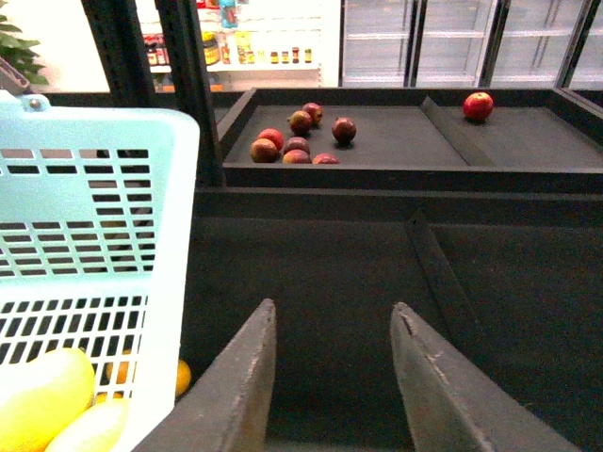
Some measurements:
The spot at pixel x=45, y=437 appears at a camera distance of 268 millimeters.
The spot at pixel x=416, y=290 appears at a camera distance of 676 millimeters.
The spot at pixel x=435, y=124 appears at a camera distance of 1343 millimeters.
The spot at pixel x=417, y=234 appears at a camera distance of 797 millimeters.
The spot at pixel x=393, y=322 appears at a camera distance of 97 millimeters.
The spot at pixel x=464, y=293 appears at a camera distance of 635 millimeters.
